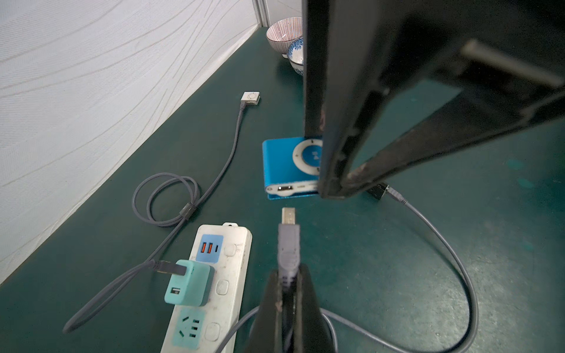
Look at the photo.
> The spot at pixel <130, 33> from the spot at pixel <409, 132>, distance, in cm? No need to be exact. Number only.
54
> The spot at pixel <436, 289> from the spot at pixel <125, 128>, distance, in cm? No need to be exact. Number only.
61
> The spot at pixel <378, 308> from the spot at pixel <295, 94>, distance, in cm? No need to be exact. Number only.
39
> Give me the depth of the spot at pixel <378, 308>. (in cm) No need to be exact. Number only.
23
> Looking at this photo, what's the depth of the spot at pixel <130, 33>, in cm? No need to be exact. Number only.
40
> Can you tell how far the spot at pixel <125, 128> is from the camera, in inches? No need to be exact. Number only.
18
